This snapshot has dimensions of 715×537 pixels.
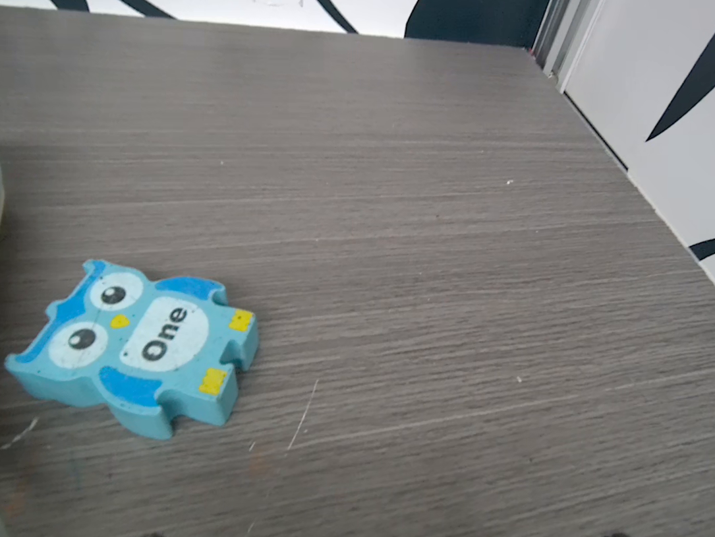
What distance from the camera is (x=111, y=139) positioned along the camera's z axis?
26.1 cm

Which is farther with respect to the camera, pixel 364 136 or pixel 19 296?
pixel 364 136

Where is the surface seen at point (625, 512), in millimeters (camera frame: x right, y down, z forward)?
(101, 86, 153)

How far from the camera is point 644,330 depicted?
21.5 centimetres

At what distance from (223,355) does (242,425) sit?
0.082 feet

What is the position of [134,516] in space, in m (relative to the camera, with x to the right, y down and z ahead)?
(-0.069, 0.073, 0.138)

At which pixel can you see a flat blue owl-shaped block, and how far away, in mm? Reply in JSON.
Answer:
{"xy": [138, 347], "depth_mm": 156}

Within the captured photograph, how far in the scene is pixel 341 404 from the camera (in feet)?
0.561

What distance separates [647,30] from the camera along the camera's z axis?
1.208 ft

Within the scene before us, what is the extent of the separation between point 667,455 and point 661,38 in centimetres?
32.8

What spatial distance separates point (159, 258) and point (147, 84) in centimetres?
15.0

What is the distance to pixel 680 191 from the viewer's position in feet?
1.111

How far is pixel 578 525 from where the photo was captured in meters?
0.149

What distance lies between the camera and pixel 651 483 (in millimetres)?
162

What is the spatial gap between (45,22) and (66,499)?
0.328 metres

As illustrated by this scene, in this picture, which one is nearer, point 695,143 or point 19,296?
point 19,296

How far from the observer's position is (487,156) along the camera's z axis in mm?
302

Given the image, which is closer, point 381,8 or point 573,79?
point 381,8
